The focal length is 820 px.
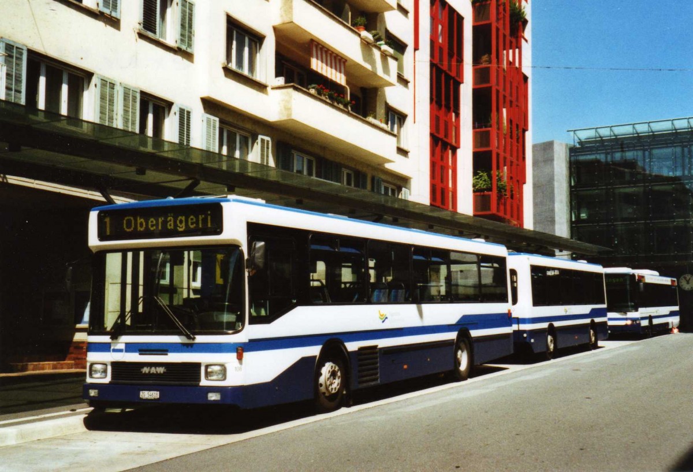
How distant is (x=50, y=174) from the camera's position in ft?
48.5

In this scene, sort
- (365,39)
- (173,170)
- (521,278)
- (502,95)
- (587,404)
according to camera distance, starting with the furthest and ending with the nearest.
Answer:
(502,95), (365,39), (521,278), (173,170), (587,404)

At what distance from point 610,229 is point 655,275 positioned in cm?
2901

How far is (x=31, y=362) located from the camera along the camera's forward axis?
1662 centimetres

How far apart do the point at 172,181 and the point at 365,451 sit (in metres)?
8.42

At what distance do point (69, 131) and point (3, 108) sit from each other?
119cm

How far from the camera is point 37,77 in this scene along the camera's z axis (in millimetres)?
15938

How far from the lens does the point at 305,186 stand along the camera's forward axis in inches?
680

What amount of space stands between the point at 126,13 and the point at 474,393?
1108 cm

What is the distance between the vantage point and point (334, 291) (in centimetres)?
1155

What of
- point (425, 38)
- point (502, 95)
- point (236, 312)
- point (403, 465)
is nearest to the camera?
point (403, 465)

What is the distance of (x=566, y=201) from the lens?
220 feet

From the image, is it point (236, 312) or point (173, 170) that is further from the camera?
point (173, 170)

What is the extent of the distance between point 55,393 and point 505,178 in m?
29.5

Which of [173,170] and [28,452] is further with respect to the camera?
[173,170]

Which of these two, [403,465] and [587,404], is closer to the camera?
[403,465]

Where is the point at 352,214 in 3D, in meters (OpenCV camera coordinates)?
(0.15, -0.55, 21.02)

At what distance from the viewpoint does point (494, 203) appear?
37688 millimetres

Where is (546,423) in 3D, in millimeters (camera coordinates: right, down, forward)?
(2360, 2220, 9734)

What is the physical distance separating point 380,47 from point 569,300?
1063cm

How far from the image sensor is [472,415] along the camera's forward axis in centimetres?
1060

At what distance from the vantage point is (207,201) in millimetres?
9570

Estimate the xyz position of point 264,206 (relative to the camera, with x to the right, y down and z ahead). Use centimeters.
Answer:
(-100, -36, 1006)
